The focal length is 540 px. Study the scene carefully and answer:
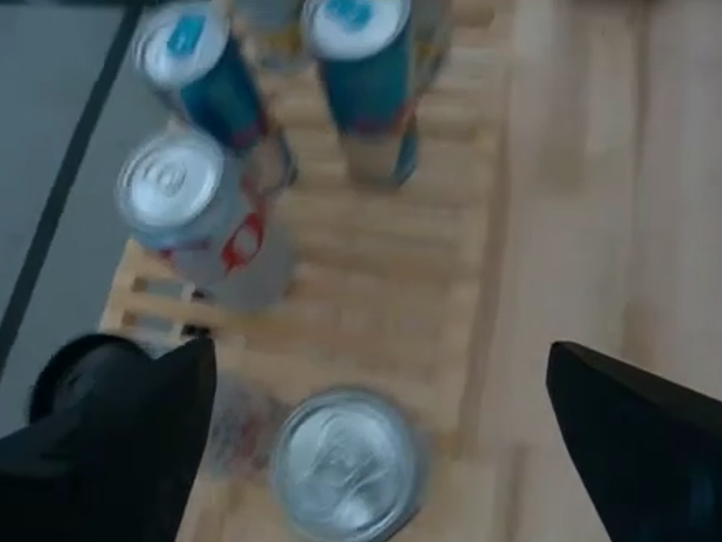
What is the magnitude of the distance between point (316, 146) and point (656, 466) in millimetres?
340

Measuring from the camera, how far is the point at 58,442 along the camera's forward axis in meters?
0.06

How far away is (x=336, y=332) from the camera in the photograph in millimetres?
340

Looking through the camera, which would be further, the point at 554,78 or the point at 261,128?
the point at 554,78

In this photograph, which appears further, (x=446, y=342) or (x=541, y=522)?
(x=541, y=522)

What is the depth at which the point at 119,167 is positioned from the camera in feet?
5.65

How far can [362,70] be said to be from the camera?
10.03 inches

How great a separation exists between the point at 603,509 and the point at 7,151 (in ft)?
7.22

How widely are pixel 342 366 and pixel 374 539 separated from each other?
0.15 meters

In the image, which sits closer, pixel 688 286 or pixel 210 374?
pixel 210 374

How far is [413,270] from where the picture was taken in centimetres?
34.7

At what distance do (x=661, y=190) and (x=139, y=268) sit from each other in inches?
18.46

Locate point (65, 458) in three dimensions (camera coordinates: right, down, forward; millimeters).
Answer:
(-33, 21, 58)

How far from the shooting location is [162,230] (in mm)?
240

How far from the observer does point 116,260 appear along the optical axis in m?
1.60

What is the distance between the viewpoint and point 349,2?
0.25m

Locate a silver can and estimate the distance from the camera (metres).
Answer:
[349,468], 0.197 metres

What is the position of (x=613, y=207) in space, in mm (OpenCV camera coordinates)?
(240, -60, 515)
